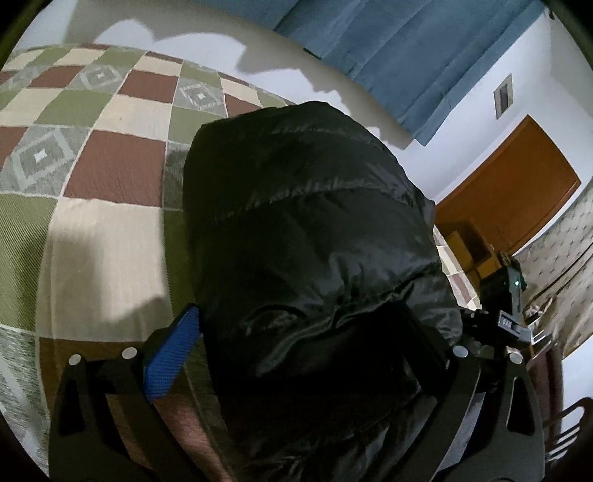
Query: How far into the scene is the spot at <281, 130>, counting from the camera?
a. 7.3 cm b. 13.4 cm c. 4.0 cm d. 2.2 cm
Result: b
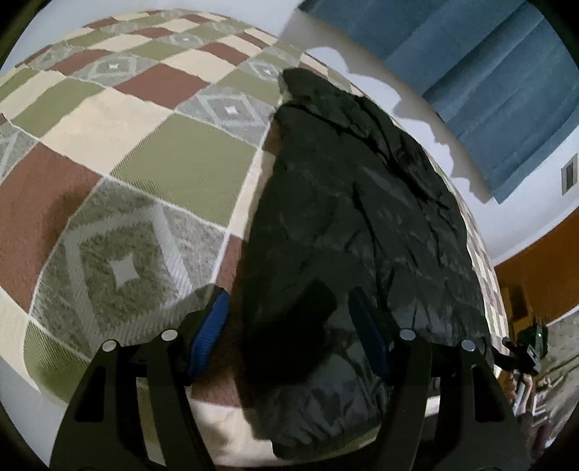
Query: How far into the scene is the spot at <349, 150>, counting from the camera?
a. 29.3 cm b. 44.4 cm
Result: a
